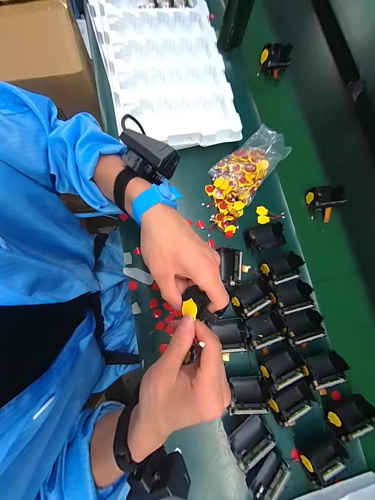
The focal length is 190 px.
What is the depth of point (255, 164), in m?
0.373
